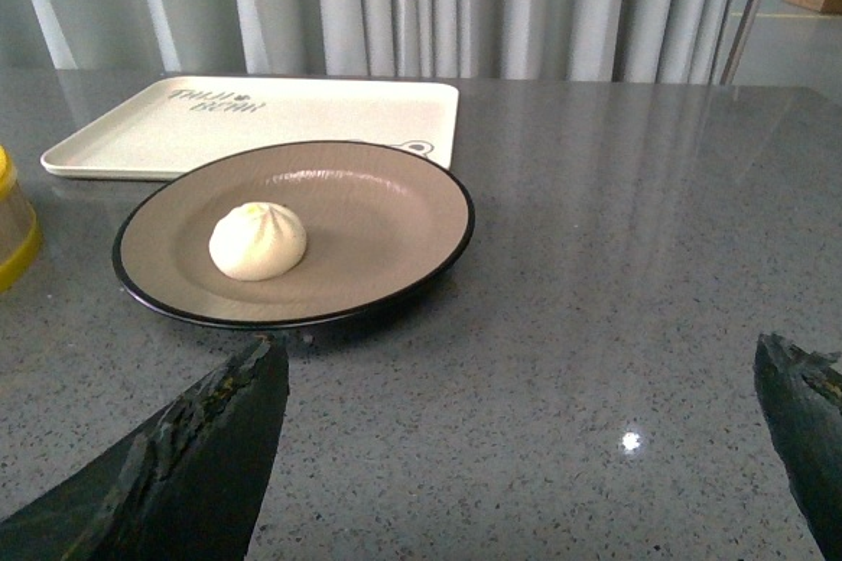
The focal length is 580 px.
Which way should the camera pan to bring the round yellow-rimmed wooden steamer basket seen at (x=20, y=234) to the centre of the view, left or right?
left
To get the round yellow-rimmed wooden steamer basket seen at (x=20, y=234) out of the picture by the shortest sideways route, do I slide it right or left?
left
